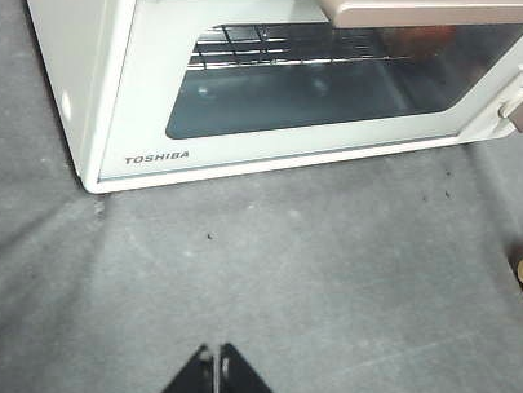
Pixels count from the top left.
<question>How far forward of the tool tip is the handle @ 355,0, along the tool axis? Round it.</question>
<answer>0.15 m</answer>
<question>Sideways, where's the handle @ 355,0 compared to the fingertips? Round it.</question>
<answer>right 0.06 m</answer>
